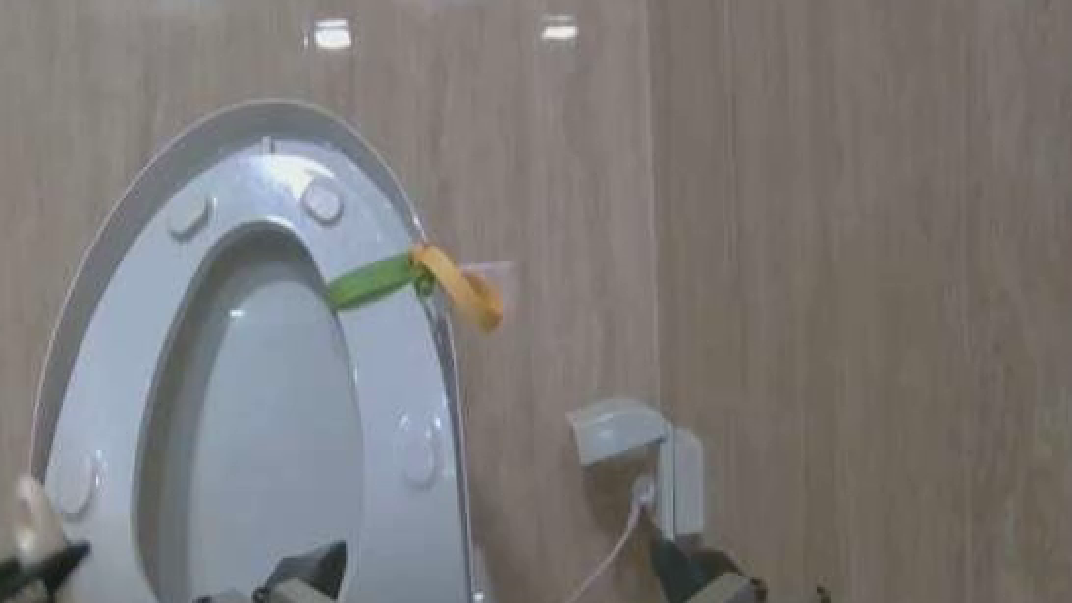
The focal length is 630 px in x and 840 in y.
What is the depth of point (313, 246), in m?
0.60
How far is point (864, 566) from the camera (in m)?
0.49
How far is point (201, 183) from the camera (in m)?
0.63
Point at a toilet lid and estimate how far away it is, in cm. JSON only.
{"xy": [228, 425], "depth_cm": 62.3}
